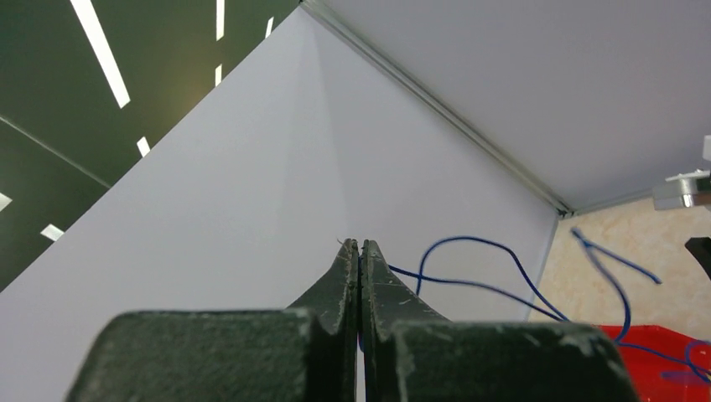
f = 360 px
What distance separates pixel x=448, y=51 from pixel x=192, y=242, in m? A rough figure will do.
~0.71 metres.
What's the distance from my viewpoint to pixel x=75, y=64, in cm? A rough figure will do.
~191 centimetres.
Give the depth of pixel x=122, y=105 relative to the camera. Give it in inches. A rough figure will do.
~91 inches.
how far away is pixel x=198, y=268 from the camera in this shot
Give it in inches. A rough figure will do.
~27 inches.
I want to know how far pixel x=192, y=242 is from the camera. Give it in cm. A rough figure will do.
~70 centimetres.
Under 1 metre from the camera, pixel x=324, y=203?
Yes.
